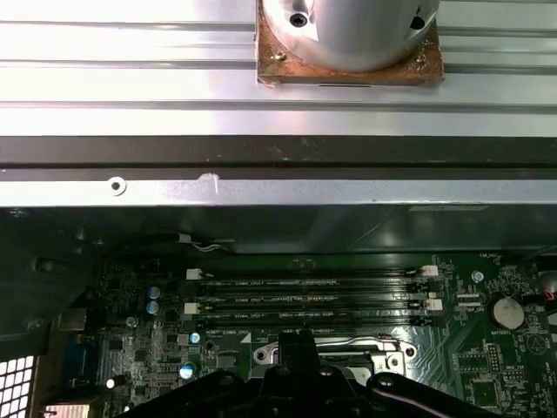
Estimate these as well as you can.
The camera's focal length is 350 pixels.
depth at point (529, 276): 233 mm.
nearer the camera, point (291, 228) or point (238, 349): Point (291, 228).
point (540, 287) or point (83, 244) farther away: Point (540, 287).
closer to camera (point (540, 193) vs point (532, 256)): Point (540, 193).
range point (529, 276) to point (83, 244): 277 mm.
